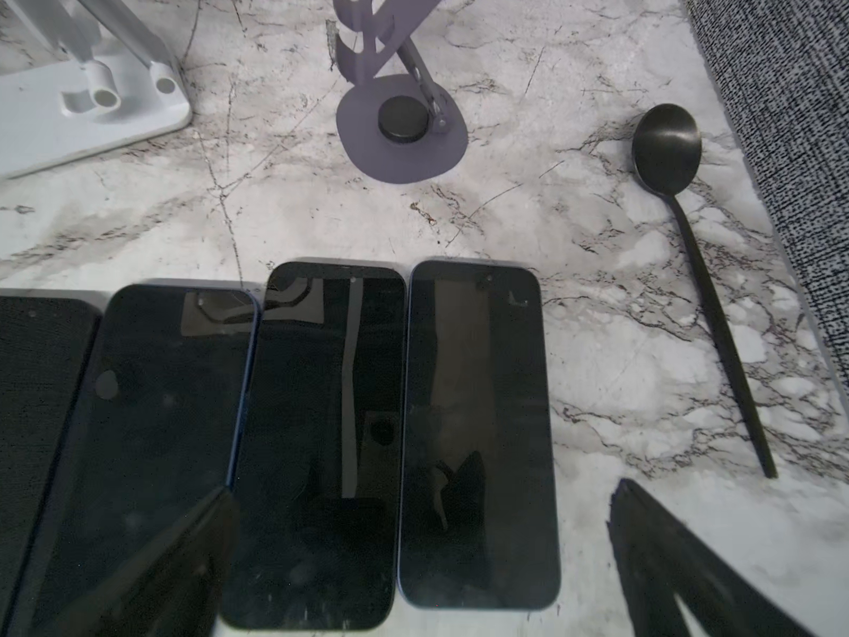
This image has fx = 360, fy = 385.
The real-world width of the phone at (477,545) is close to 7 centimetres.
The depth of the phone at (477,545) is 15 centimetres.
